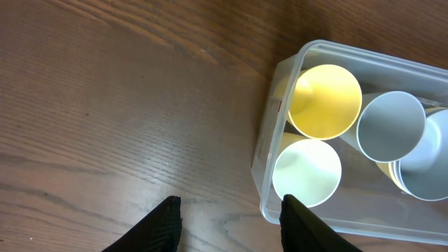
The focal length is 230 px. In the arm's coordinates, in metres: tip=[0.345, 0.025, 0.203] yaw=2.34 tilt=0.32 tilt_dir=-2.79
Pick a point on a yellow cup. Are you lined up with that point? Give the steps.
Yellow cup: at (327, 100)
Spot straight below the gripper: (204, 124)
Error right in the picture ~ 0.145 m
Error up in the picture ~ 0.036 m
Picture right, in the arm's axes = (cos(yaw), sin(yaw)) = (cos(2.34), sin(2.34)) = (-0.696, 0.718)
Picture up, in the arm's axes = (-sin(yaw), cos(yaw)) = (-0.718, -0.696)
Move = error right * picture right + error up * picture up = 0.145 * (-0.696, 0.718) + 0.036 * (-0.718, -0.696) = (-0.127, 0.079) m
Goal = tip + move = (0.345, 0.025) + (-0.127, 0.079) = (0.218, 0.104) m
Distance to move = sqrt((-0.127)**2 + 0.079**2) = 0.150 m
Lined up (within 0.02 m)? 0.150 >= 0.02, so no
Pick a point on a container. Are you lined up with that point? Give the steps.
Container: at (369, 209)
Spot straight below the gripper: (204, 124)
Error right in the picture ~ 0.263 m
Error up in the picture ~ -0.139 m
Picture right, in the arm's axes = (cos(yaw), sin(yaw)) = (cos(2.34), sin(2.34)) = (-0.696, 0.718)
Picture up, in the arm's axes = (-sin(yaw), cos(yaw)) = (-0.718, -0.696)
Move = error right * picture right + error up * picture up = 0.263 * (-0.696, 0.718) + (-0.139) * (-0.718, -0.696) = (-0.083, 0.286) m
Goal = tip + move = (0.345, 0.025) + (-0.083, 0.286) = (0.262, 0.311) m
Distance to move = sqrt((-0.083)**2 + 0.286**2) = 0.298 m
Lined up (within 0.02 m)? 0.298 >= 0.02, so no
